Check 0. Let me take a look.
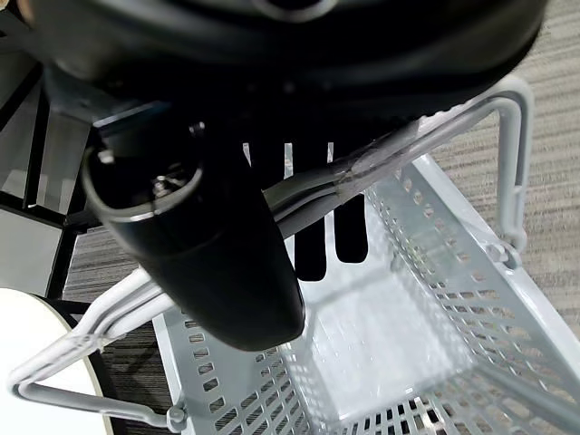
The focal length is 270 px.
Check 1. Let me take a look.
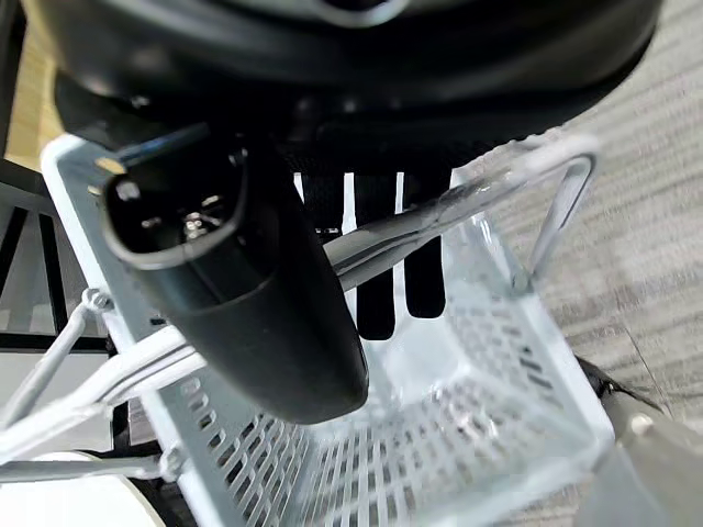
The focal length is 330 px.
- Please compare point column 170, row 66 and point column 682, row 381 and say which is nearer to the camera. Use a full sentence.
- Of point column 170, row 66 and point column 682, row 381, nearest the camera position is point column 170, row 66.
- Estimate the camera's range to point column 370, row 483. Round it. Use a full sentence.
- From the lens, point column 370, row 483 is about 0.31 m away.
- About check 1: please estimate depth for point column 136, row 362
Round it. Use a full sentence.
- The camera is separated from point column 136, row 362 by 0.11 m.
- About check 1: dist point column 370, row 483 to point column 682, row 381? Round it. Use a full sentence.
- The estimated distance from point column 682, row 381 to point column 370, row 483 is 0.50 m.
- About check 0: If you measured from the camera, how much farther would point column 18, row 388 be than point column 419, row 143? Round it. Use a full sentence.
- The difference in camera distance, point column 18, row 388 minus point column 419, row 143, is 0.06 m.
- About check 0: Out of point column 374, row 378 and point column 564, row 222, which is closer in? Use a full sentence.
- Comparing how far point column 374, row 378 and point column 564, row 222 are from the camera, the nearer is point column 374, row 378.
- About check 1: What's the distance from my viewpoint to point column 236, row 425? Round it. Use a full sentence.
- Looking through the camera, point column 236, row 425 is about 0.25 m away.
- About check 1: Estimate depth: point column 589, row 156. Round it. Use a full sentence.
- Looking through the camera, point column 589, row 156 is about 0.12 m away.
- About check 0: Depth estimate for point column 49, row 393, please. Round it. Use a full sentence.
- The z-distance from the camera to point column 49, row 393 is 0.17 m.
